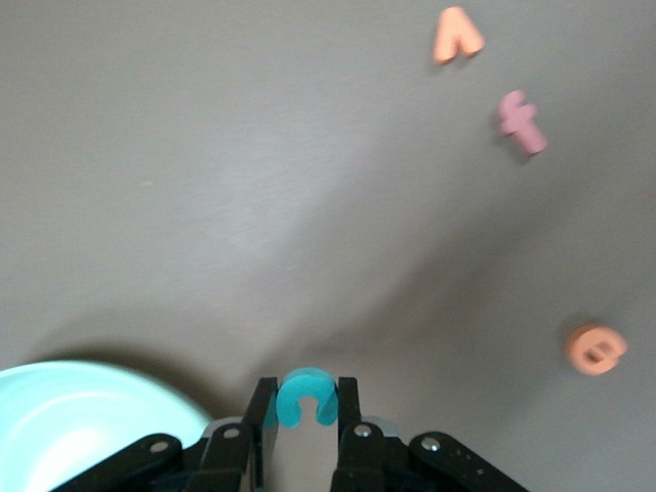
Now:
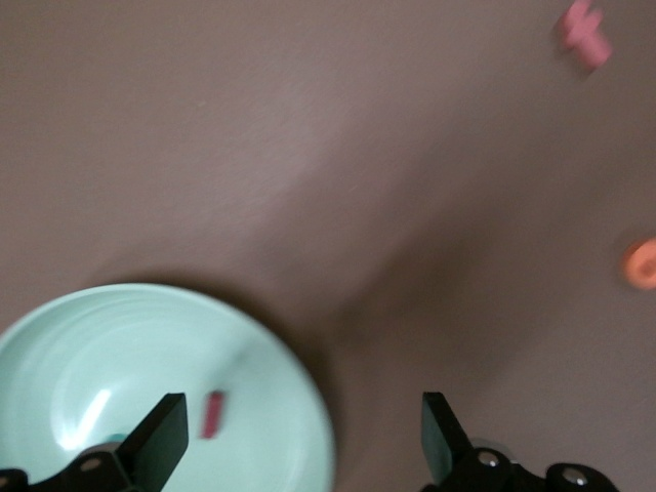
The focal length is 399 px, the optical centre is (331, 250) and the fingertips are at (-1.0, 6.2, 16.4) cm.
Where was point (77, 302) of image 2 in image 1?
[4, 381]
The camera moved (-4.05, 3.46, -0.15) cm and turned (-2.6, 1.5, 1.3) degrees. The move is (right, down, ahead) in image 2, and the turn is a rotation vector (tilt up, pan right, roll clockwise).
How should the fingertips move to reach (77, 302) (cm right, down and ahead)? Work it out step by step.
Same point in image 1: (4, 381)
Lens distortion: small
With the camera's turn undone = (4, 381) rotated by (2.6, -1.5, -1.3) degrees = (-6, 371)
Shift in x = -6 - 77 = -83 px
Pixels from centre = -6 - 331 = -337 px
Depth = (focal length × move right - pixels from centre × move ahead) / shift = (399 × (-4.05) - (-337) × (-0.15)) / (-83) = (-1615.95 - 50.55) / (-83) = -1666.5 / (-83) = 20.1 cm
Right of the camera ≈ -13.0 cm
Down from the camera ≈ 2.7 cm
From the fingertips = (right, down, depth) - fingertips = (-13.0, 2.7, 20.1) - (-1.0, 6.2, 16.4) = (-12.0, -3.5, 3.7) cm
If I closed now, would that point be between the fingertips? no
